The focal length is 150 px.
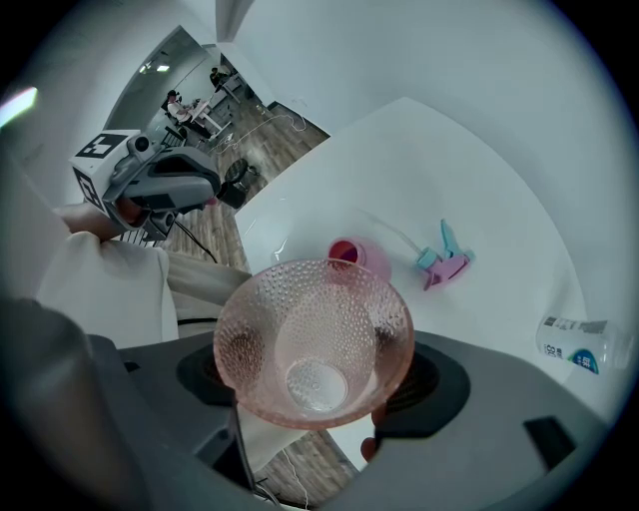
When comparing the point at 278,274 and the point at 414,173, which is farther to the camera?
the point at 414,173

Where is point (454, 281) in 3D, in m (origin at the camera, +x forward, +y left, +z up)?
(0.182, -0.211, -0.041)

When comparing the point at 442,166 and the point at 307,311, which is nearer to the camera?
the point at 307,311

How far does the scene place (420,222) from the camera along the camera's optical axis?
0.717 feet

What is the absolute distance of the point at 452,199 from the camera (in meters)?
0.200

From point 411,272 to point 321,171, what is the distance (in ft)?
0.908

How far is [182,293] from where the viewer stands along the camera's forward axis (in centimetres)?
19.5

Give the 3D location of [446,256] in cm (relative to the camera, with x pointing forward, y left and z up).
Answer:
(18.2, -19.1, -0.3)

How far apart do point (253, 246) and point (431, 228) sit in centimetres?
36.7

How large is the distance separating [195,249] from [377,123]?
2.502m

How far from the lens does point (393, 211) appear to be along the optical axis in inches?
9.43

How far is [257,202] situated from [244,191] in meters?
1.623

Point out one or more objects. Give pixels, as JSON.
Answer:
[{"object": "small pink open-mouthed container", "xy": [348, 257]}, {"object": "small bottle", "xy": [575, 347]}]

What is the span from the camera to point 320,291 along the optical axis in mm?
100

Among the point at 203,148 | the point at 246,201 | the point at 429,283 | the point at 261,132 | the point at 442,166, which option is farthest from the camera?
the point at 203,148

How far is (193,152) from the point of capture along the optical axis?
4.80 inches

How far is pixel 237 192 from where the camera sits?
1561 millimetres

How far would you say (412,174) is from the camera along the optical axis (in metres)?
0.236
